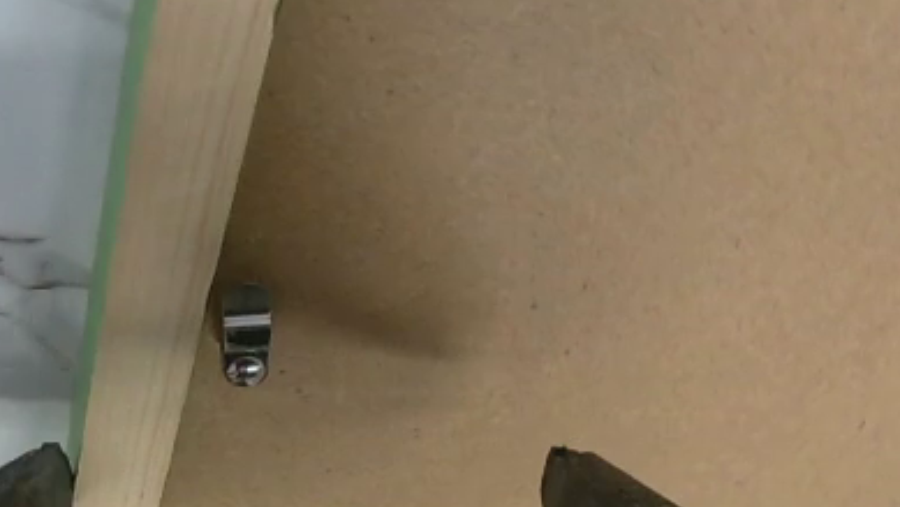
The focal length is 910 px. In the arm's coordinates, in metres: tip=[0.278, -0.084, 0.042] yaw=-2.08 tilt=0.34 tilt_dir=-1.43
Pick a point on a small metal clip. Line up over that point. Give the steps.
Small metal clip: at (246, 302)
Going straight down, the gripper lands at: (284, 386)
Error right in the picture: about -0.006 m
Error up in the picture: about 0.021 m
Picture right, in the arm's axes = (cos(yaw), sin(yaw)) = (cos(-2.08), sin(-2.08)) = (-0.487, -0.873)
Picture up, in the arm's axes = (-sin(yaw), cos(yaw)) = (0.873, -0.487)
Move = error right * picture right + error up * picture up = -0.006 * (-0.487, -0.873) + 0.021 * (0.873, -0.487) = (0.021, -0.005) m
Target = tip + move = (0.278, -0.084) + (0.021, -0.005) = (0.299, -0.089) m
Length of the move = sqrt(0.021^2 + (-0.005)^2) = 0.022 m
Lined up before moving (within 0.02 m)? 0.022 >= 0.02, so no
